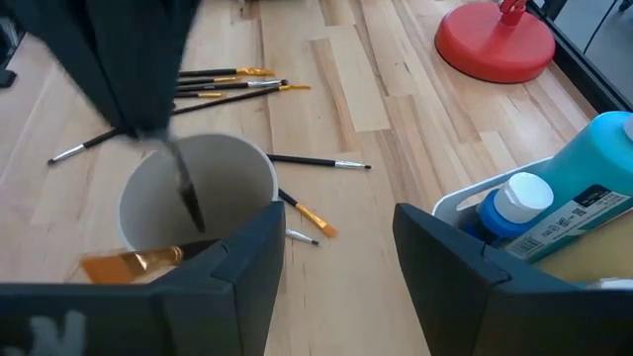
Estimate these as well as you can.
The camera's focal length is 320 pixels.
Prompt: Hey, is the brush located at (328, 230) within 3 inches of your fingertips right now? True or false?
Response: False

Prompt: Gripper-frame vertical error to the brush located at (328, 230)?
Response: 3.5 inches down

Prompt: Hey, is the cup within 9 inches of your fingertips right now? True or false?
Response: True

